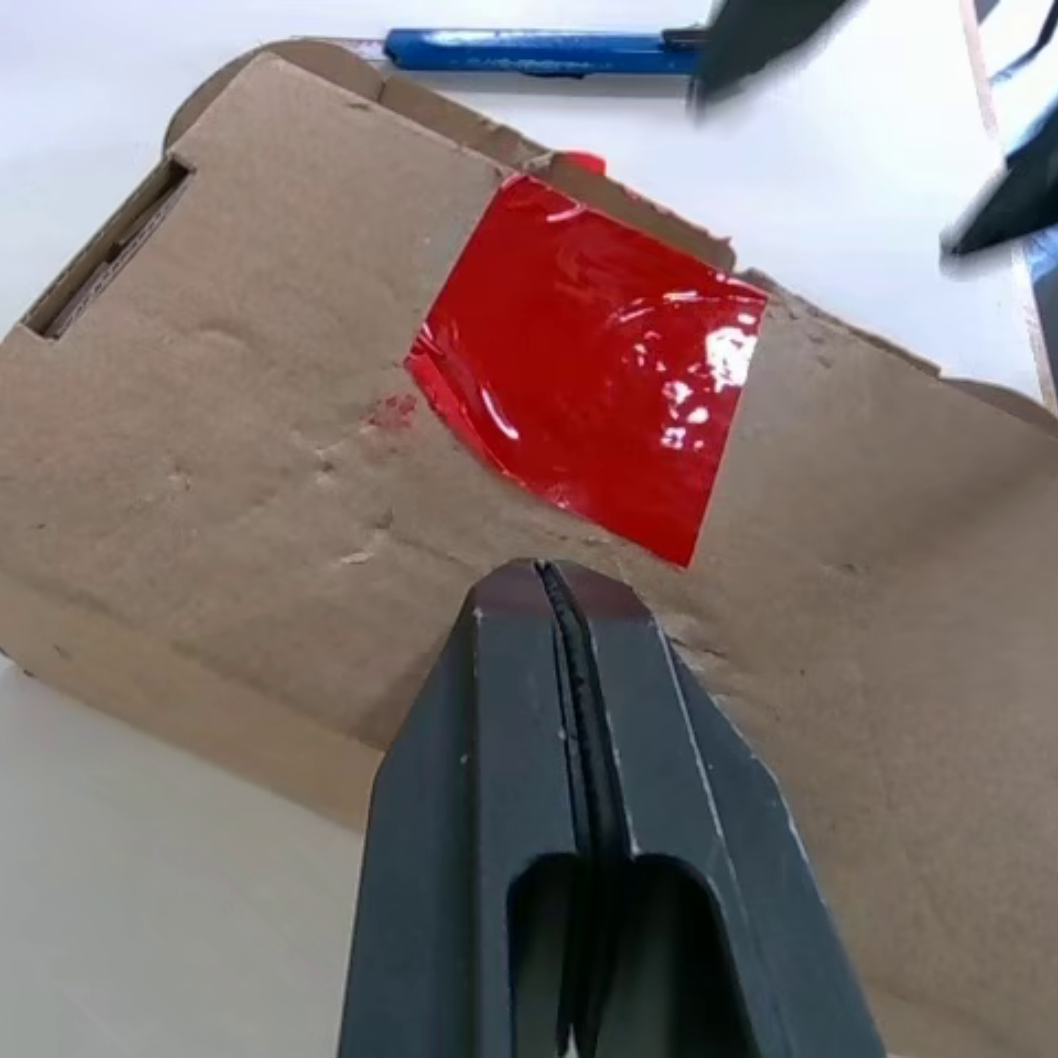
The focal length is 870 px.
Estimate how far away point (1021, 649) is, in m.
0.12
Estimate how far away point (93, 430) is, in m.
0.10
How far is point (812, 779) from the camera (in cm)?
10.4
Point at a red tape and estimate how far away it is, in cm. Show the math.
Position in the image: (594, 364)
Opposite edges: (441, 289), (729, 433)
Size in pixels = √((729 - 441)² + (433 - 289)²) = 322 px
True size ≈ 4.5 cm
Depth = focal length · true size / size in pixels = 870 · 4.5 / 322 = 12.2 cm
